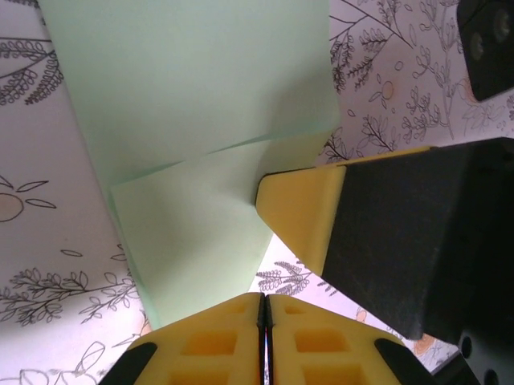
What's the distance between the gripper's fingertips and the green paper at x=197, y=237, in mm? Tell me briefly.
The distance separating the green paper at x=197, y=237 from the fingertips is 37 mm.

